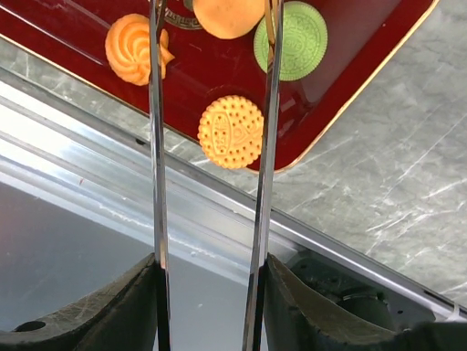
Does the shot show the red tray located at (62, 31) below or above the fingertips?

above

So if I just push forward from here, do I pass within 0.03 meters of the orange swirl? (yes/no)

no

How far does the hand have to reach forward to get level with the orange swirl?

around 0.138 meters

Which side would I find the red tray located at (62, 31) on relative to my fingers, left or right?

left

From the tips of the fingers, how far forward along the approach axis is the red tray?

around 0.147 meters

